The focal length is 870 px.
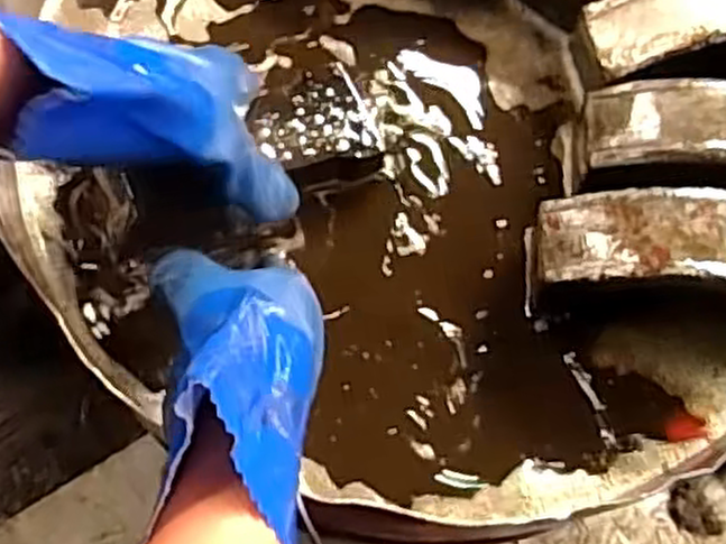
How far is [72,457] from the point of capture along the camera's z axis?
0.84 metres

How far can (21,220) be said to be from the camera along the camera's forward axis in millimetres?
568

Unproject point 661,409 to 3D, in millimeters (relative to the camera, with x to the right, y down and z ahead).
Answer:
(189, 87, 558)

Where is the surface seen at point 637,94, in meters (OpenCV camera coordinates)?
(0.176, -0.114, 0.557)

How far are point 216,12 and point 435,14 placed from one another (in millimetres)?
165

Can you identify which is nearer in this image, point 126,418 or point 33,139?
point 33,139

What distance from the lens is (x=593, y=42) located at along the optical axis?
1.956ft

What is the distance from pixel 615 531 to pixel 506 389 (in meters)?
0.34

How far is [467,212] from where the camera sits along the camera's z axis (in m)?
0.60

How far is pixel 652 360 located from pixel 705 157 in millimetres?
134

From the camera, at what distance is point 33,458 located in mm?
840

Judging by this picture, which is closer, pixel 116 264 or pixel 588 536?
pixel 116 264

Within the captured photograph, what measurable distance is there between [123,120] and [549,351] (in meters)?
0.30

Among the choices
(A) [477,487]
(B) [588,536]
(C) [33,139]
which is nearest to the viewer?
(C) [33,139]

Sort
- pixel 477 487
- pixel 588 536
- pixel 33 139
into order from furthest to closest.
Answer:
pixel 588 536 → pixel 477 487 → pixel 33 139

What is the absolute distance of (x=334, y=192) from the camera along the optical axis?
588 millimetres

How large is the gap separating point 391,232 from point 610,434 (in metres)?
0.19

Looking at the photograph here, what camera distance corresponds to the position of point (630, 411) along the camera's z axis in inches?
22.04

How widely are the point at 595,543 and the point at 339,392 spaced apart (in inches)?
15.74

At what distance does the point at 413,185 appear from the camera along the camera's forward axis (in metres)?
0.60

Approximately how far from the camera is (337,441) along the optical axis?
1.774 feet

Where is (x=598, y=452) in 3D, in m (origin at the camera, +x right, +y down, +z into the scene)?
(0.146, 0.112, 0.548)

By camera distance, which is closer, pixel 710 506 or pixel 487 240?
pixel 487 240
